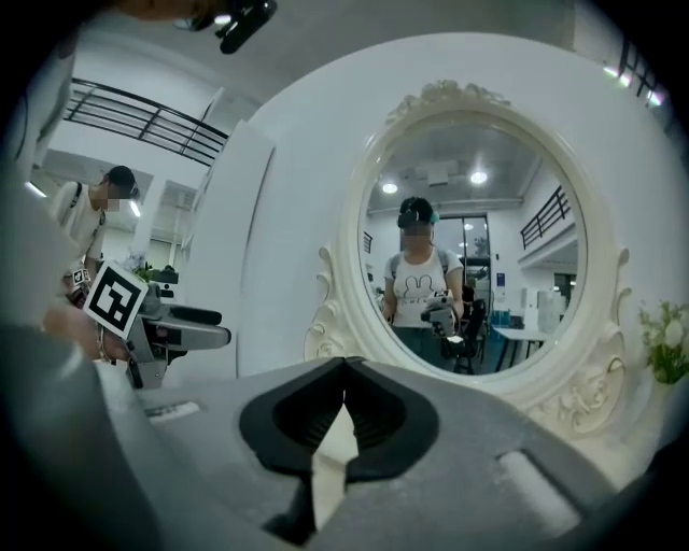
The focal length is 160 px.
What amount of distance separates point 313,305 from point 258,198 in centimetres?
68.6

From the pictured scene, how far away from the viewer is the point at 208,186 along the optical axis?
0.540 metres

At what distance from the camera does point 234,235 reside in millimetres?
665

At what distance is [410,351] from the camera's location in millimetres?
268

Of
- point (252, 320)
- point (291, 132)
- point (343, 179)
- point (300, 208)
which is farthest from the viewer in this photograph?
point (291, 132)

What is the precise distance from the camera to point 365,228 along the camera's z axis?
0.365 metres

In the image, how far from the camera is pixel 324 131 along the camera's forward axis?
0.525 metres

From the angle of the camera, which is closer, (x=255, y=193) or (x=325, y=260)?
(x=325, y=260)

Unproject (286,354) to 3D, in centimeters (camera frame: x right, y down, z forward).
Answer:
(-18.3, 24.9, 46.1)

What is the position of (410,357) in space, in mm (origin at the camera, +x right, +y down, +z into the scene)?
(114, 144, 253)

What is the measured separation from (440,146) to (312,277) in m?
0.474

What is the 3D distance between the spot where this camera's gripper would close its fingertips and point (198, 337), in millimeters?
187

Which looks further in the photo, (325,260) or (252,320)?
(252,320)

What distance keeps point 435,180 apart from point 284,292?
52.5cm

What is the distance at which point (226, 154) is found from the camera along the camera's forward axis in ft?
1.883

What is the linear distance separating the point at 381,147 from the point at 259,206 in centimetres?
64.5

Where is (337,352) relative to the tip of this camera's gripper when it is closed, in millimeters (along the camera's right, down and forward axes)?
(-9, 101, 197)

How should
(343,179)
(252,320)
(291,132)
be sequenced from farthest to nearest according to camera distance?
(291,132)
(252,320)
(343,179)

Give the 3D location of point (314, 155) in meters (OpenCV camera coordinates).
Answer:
(-0.116, -0.454, 0.528)

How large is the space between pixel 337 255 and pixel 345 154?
35.0 centimetres

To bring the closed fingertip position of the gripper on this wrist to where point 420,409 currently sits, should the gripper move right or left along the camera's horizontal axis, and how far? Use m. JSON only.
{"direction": "right", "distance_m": 0.035}

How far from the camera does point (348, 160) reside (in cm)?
42.6

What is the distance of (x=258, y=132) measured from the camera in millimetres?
683

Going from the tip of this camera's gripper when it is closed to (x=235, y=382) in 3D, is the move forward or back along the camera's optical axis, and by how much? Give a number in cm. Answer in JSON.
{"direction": "back", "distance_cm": 4.6}

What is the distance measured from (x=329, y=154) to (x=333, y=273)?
432 mm

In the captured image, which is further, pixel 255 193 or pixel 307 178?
pixel 255 193

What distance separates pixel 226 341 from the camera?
18.2cm
